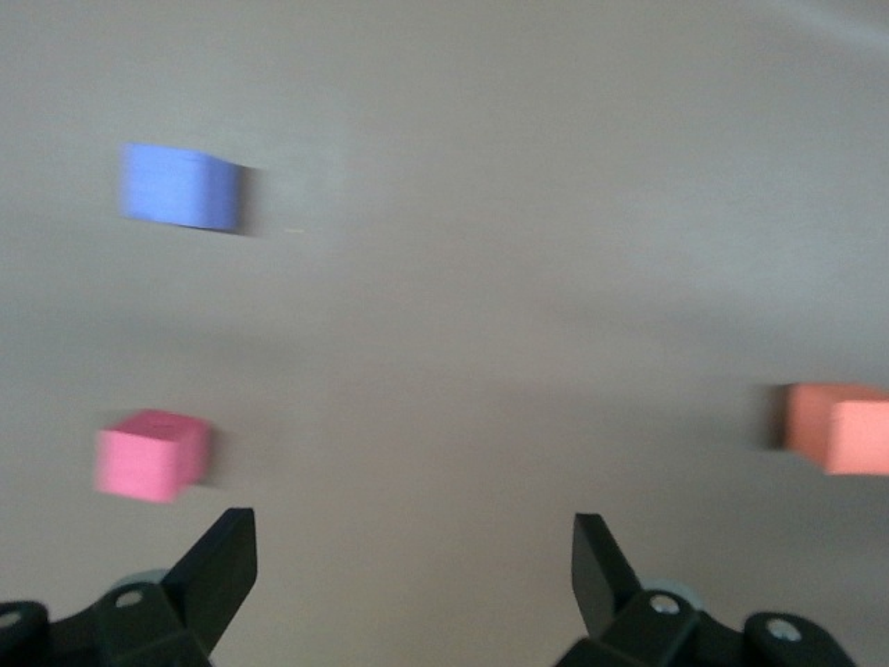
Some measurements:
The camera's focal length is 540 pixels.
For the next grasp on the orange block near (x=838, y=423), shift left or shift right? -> right
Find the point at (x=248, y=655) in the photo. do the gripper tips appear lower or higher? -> higher
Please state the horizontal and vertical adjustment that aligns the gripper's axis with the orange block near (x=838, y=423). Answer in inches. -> 13.0 to the right and 1.2 down
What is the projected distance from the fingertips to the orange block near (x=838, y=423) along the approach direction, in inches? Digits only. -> 10.7
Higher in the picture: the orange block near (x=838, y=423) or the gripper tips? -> the orange block near (x=838, y=423)
